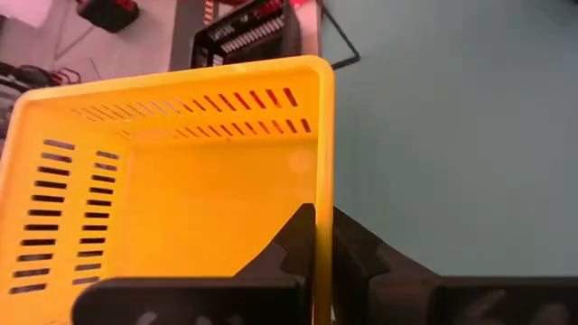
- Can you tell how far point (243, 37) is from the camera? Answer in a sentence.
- The depth of point (243, 37) is 405 mm.
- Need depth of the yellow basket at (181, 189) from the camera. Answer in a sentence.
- In camera coordinates, the yellow basket at (181, 189) has a depth of 175 mm.
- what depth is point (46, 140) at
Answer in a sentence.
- Seen from the camera, point (46, 140) lies at a depth of 148 mm.
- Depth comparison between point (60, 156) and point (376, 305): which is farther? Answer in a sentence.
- Of point (60, 156) and point (376, 305), the camera is farther from point (60, 156).
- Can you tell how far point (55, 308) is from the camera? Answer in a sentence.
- Looking through the camera, point (55, 308) is about 149 mm away.
